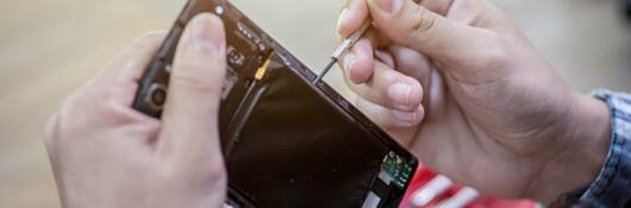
### Camera distance of the screwdriver?
(A) 50.7cm (B) 104.0cm
(A)

### Camera distance of pixel (285, 75)?
(A) 45.2cm (B) 98.4cm
(A)

### How far does the camera sit from pixel (191, 124)?
(A) 24.0cm (B) 39.7cm
(B)

### What distance separates pixel (97, 92) from the camera?
(A) 80.2cm (B) 157.8cm (C) 40.8cm
(C)

